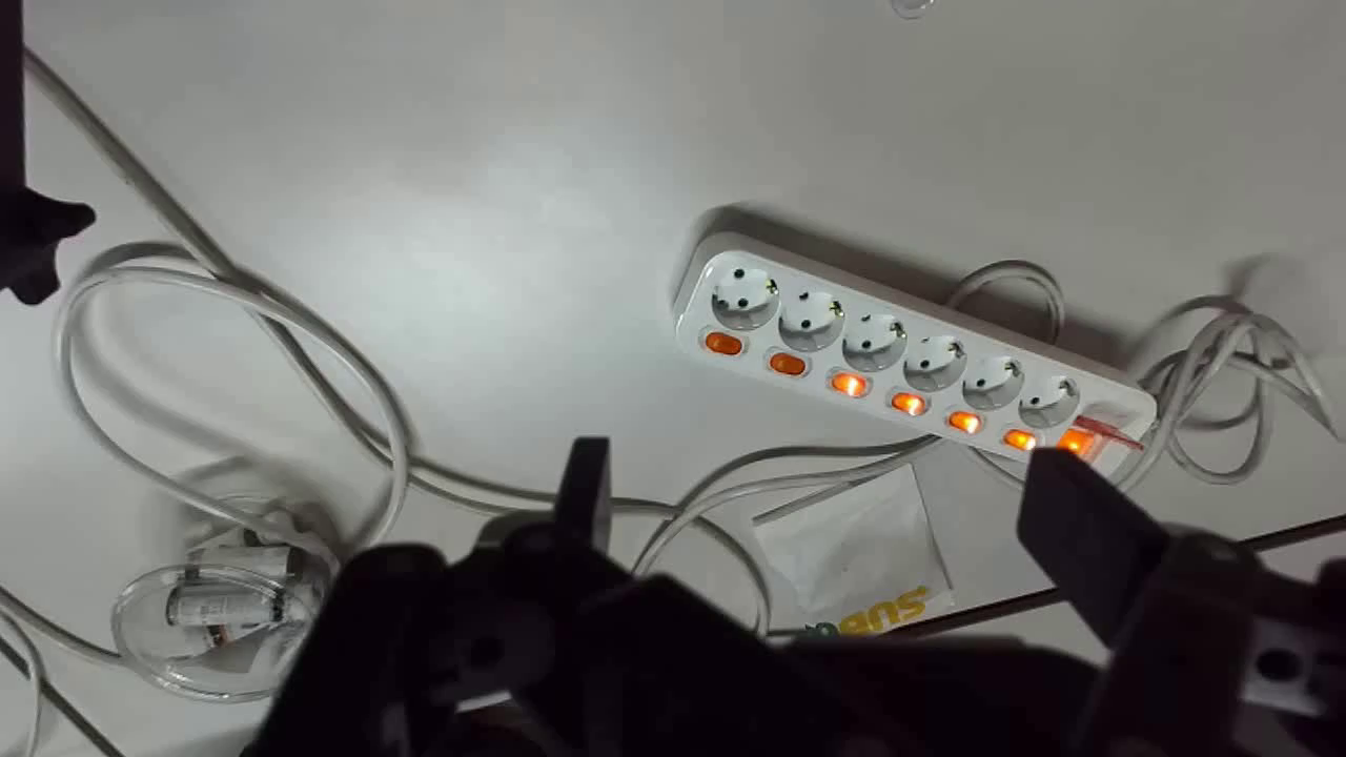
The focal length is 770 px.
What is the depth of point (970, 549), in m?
0.62
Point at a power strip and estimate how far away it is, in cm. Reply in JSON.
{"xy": [796, 324], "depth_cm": 47.0}
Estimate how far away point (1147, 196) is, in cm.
48.3
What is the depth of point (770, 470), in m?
0.56
